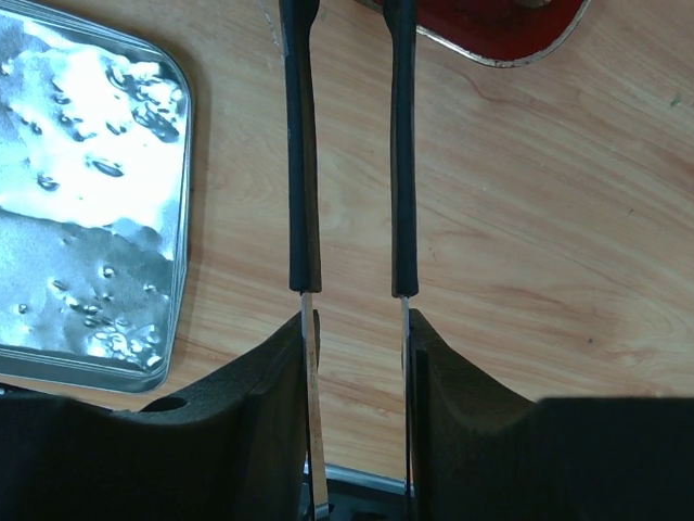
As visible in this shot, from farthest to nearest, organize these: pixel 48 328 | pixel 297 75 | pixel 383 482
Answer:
1. pixel 383 482
2. pixel 48 328
3. pixel 297 75

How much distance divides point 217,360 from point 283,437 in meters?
0.19

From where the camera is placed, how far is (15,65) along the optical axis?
198 millimetres

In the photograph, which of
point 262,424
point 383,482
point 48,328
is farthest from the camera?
point 383,482

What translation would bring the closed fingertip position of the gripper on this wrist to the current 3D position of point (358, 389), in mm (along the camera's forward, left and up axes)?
(134, -3, -59)

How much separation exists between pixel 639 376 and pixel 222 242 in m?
0.26

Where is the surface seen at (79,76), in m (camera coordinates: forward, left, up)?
(0.200, 0.111, 0.076)

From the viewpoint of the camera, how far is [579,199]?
8.80 inches

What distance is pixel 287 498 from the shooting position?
10.1cm

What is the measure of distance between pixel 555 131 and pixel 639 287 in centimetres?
10.6

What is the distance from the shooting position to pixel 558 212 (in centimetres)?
22.7

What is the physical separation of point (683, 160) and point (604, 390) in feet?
0.48

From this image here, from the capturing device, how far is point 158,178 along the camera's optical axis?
0.22 m

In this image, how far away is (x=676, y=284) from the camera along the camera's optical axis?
246 millimetres

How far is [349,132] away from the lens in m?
0.21

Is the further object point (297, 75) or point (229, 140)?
point (229, 140)

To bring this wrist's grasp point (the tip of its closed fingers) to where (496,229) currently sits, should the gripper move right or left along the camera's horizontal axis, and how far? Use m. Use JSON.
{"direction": "right", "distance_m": 0.071}

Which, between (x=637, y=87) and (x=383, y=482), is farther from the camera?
(x=383, y=482)

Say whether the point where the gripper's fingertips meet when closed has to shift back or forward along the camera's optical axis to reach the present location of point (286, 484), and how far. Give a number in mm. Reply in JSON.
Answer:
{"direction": "back", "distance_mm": 50}

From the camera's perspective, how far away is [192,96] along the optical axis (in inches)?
8.00

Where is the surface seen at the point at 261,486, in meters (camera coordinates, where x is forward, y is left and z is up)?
(0.079, 0.014, -0.038)

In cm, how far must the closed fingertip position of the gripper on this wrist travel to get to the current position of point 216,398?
7.5

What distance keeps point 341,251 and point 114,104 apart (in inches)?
4.71

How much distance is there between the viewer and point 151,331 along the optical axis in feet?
0.85

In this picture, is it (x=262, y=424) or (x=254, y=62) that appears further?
(x=254, y=62)

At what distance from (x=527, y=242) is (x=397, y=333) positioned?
87 mm

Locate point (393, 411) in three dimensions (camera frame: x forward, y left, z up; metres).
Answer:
(0.292, -0.029, -0.095)
